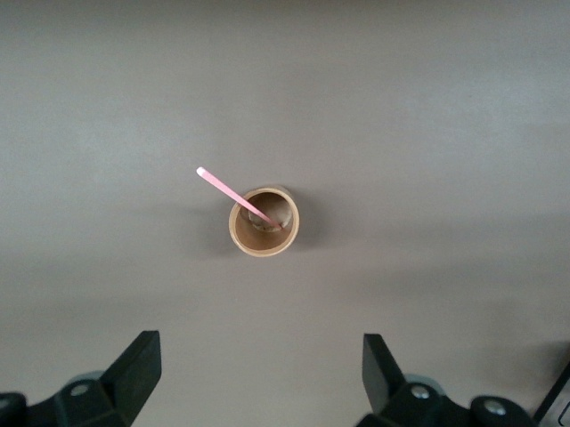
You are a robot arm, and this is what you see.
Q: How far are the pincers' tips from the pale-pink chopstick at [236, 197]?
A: 233 millimetres
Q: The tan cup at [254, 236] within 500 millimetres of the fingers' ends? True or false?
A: True
